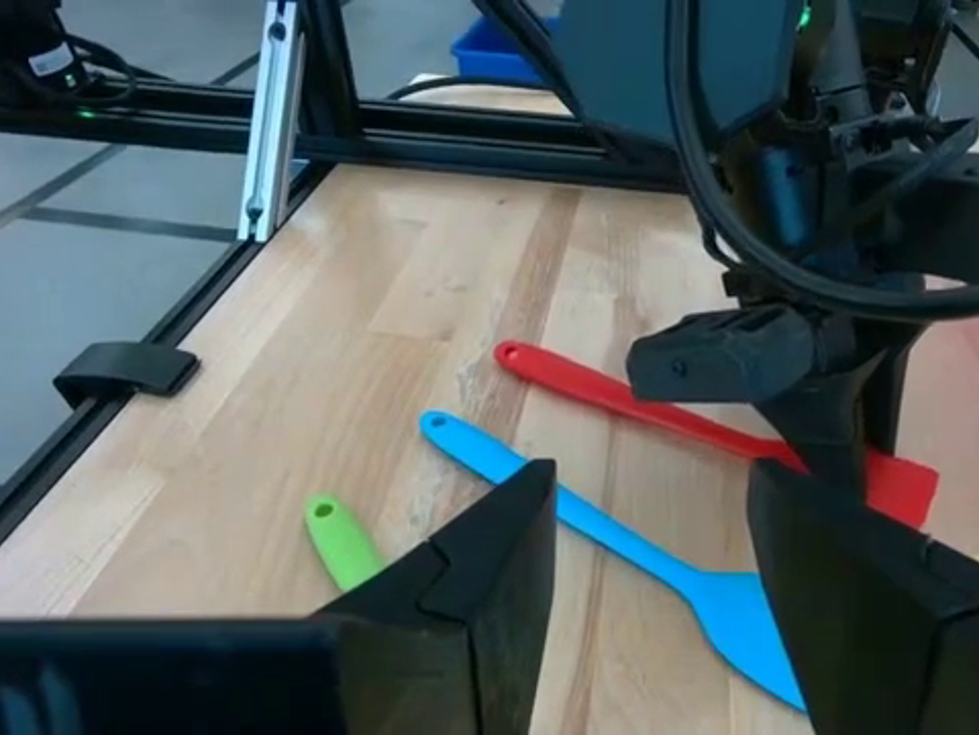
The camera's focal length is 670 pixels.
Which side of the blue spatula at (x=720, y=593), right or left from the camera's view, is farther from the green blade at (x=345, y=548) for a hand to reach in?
right
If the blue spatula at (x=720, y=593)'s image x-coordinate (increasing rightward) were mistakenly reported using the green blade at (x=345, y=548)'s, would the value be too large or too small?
too small
